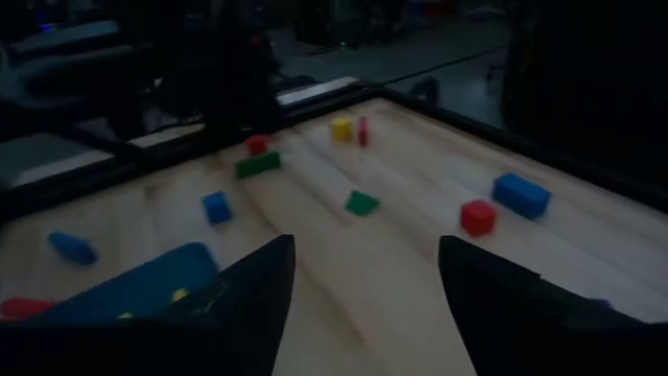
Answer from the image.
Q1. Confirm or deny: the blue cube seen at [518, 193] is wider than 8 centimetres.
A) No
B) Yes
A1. A

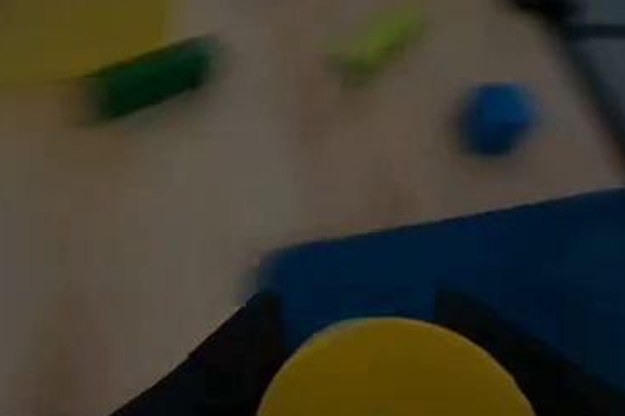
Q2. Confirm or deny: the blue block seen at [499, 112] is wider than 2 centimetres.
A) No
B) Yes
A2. B

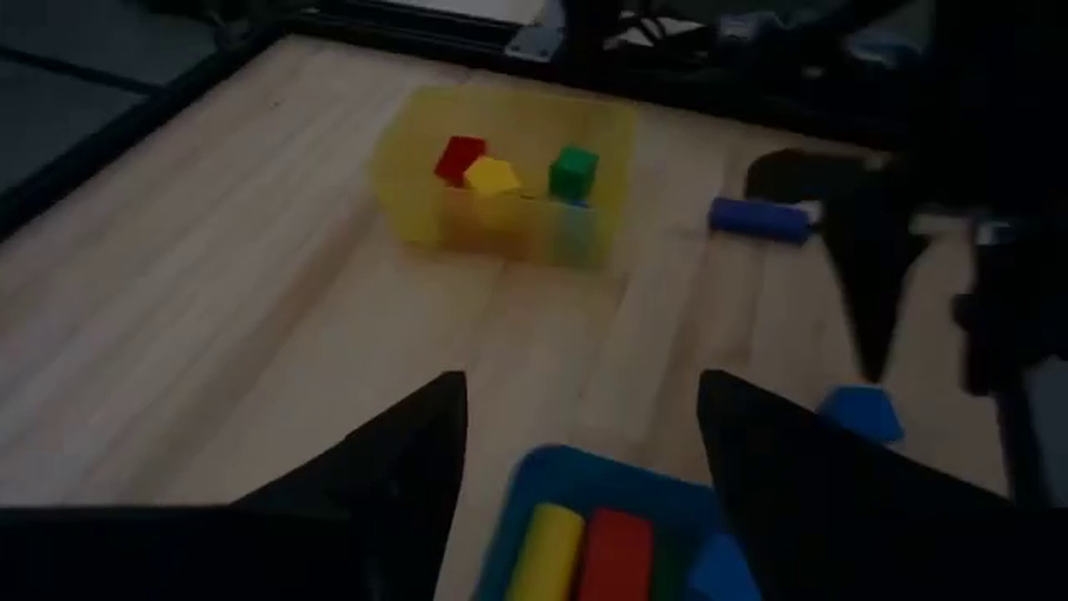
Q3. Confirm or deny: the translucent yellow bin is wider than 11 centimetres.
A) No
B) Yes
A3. B

